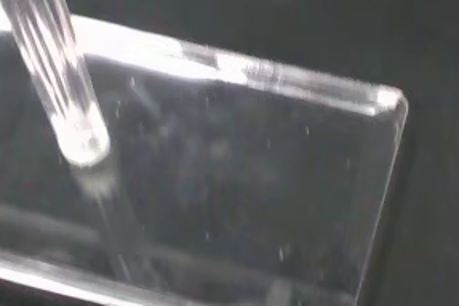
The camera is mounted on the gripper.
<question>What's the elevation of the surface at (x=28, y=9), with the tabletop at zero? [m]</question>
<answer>0.083 m.</answer>
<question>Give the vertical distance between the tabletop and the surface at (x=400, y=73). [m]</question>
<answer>0.000 m.</answer>
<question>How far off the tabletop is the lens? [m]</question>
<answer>0.282 m.</answer>
